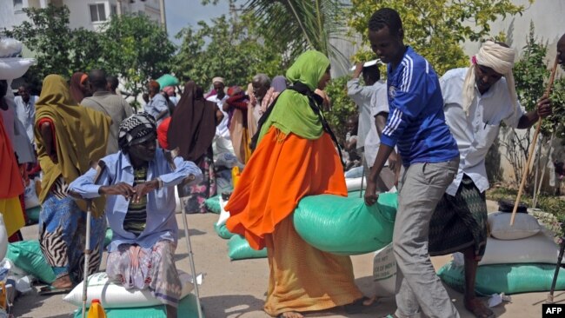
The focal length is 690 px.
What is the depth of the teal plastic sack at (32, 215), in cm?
951.6
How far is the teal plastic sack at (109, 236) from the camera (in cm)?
747.5
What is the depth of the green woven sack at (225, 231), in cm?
798.4
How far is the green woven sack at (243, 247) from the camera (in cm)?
682.4
